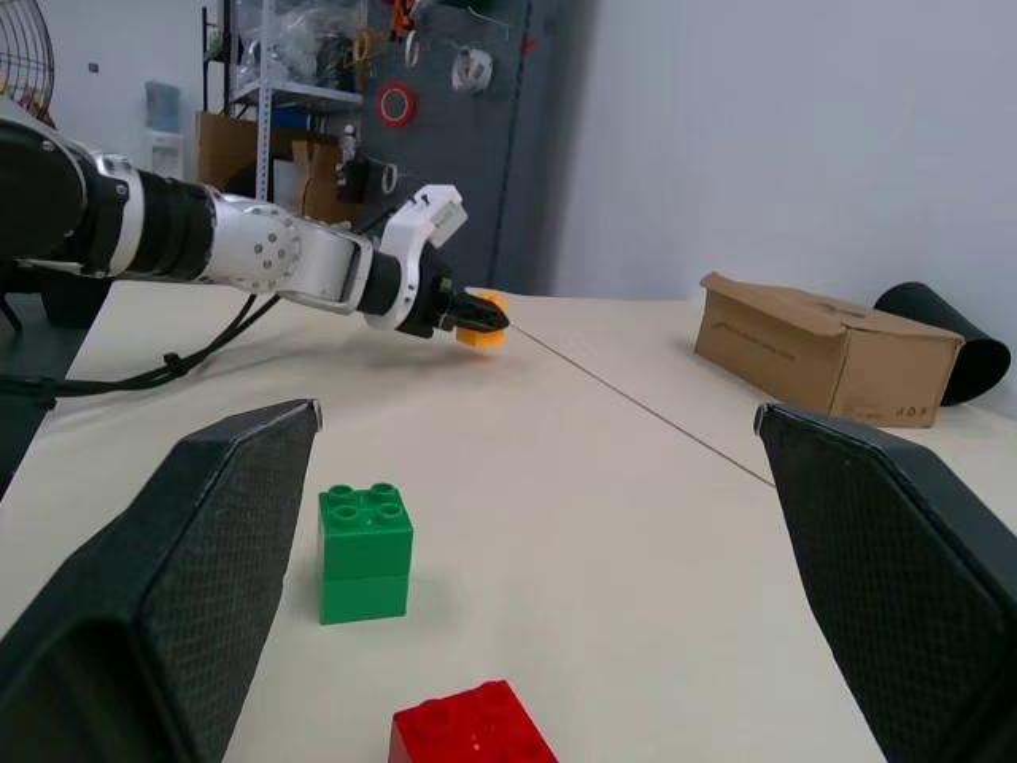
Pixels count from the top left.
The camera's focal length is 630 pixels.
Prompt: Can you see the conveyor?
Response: No

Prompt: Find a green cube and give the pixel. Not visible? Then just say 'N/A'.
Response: <367, 550>

